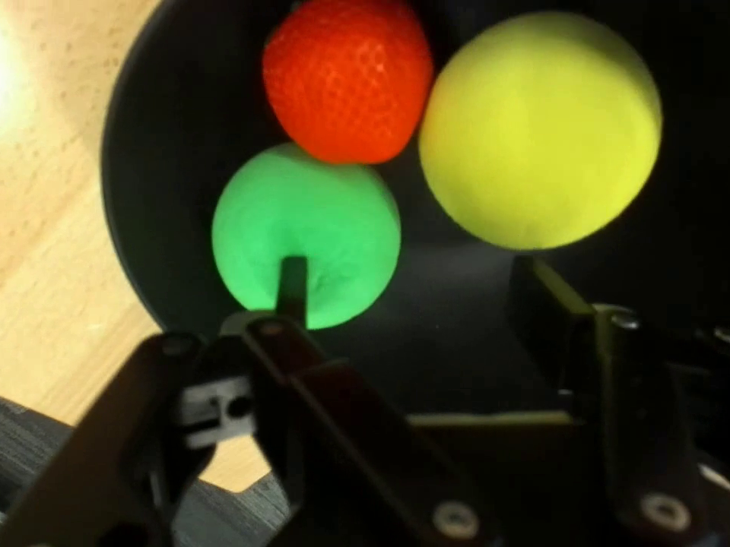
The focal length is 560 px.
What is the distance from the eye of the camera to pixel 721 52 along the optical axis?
15.4 centimetres

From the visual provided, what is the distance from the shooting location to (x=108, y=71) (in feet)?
0.557

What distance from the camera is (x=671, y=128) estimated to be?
6.87 inches

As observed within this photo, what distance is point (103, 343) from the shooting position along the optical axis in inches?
9.14

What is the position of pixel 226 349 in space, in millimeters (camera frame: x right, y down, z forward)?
(-28, 16, 113)

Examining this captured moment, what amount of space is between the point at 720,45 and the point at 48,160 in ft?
0.666

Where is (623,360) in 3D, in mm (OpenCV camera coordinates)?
(46, 16, 103)

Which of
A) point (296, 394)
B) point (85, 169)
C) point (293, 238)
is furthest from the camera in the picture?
point (85, 169)

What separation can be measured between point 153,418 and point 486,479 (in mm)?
54

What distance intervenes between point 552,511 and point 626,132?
0.327 ft

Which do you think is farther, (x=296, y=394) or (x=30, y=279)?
(x=30, y=279)

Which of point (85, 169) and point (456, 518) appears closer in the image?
point (456, 518)

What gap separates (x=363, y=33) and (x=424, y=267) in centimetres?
10.9

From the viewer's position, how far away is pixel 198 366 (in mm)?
106

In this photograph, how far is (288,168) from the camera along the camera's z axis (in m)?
0.159

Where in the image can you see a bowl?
[166,137]

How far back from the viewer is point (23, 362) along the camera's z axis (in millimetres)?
230

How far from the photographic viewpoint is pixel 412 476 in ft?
0.240
